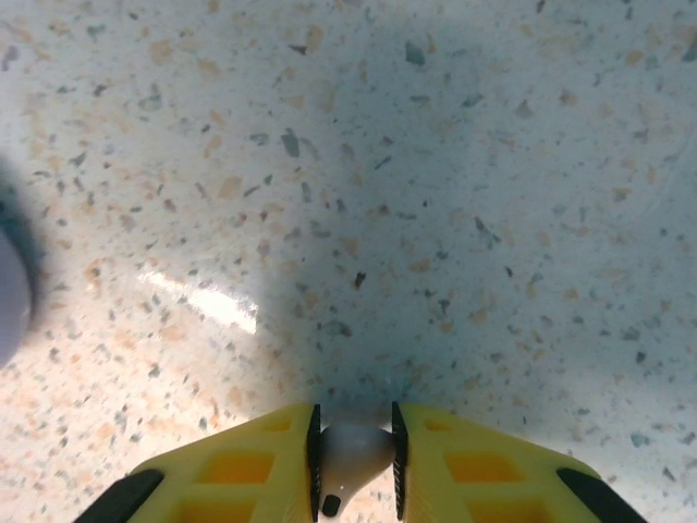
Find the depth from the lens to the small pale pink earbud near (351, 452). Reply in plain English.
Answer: The image puts the small pale pink earbud near (351, 452) at a depth of 8.4 cm.
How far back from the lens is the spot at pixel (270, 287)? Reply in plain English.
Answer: The camera's distance to the spot at pixel (270, 287) comes out to 8.8 cm.
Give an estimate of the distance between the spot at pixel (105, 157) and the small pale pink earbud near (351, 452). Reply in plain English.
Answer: The small pale pink earbud near (351, 452) lies at a distance from the spot at pixel (105, 157) of about 7.5 cm.
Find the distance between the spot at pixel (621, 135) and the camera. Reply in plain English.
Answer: The spot at pixel (621, 135) appears at a camera distance of 7.4 cm.
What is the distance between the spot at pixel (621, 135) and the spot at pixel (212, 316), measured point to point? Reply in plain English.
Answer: The spot at pixel (621, 135) and the spot at pixel (212, 316) sit about 8.6 cm from each other.
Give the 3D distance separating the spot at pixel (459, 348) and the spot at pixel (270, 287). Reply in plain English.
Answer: The real-world distance between the spot at pixel (459, 348) and the spot at pixel (270, 287) is approximately 4.1 cm.
